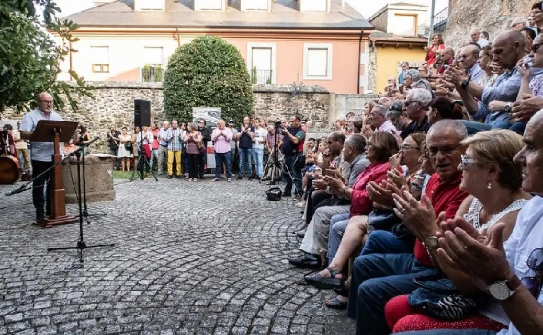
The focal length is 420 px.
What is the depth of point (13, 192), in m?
4.430
